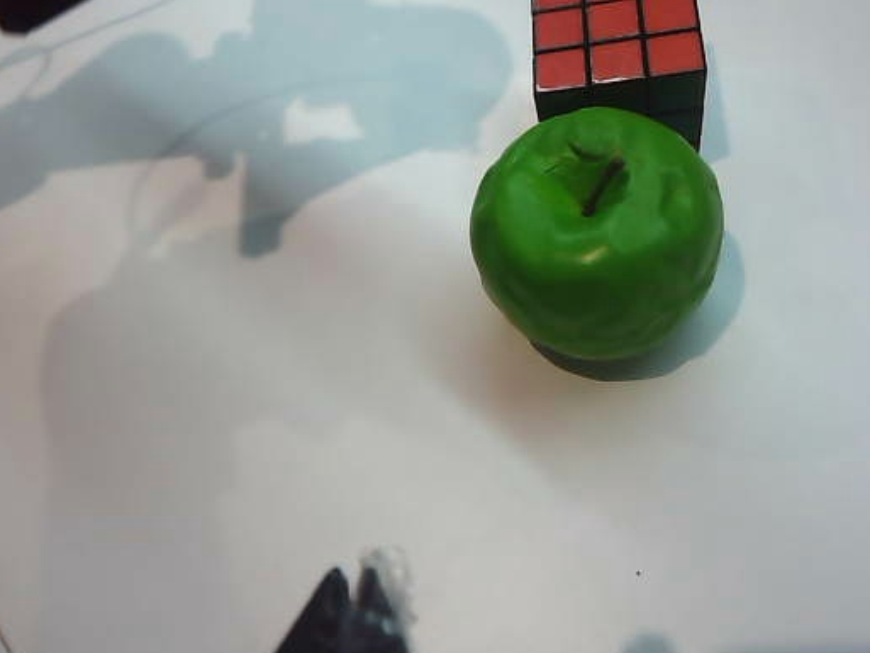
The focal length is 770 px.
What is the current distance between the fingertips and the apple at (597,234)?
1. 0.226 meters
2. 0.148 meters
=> 2.
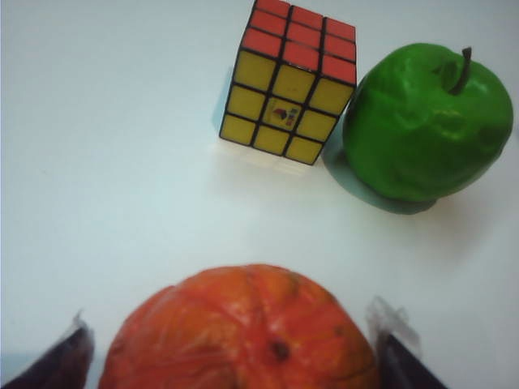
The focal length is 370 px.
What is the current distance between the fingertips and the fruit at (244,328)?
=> 0.010 meters.
